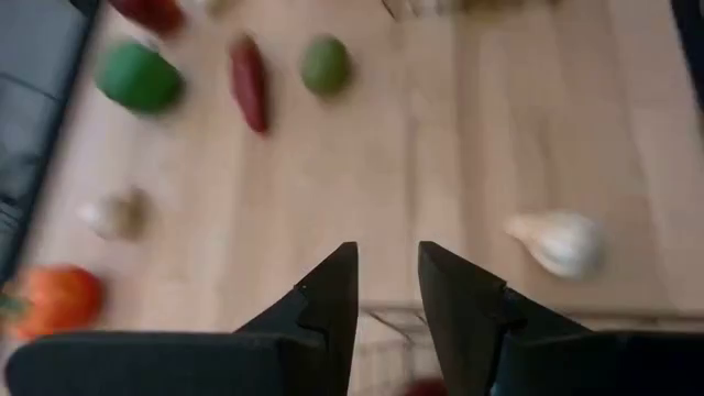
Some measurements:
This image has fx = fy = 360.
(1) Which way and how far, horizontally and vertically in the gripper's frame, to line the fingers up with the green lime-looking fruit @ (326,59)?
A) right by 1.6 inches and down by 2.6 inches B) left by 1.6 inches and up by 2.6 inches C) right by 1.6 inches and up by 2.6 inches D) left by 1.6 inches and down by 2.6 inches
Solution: B) left by 1.6 inches and up by 2.6 inches
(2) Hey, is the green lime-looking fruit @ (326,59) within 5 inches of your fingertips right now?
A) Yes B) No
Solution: B) No
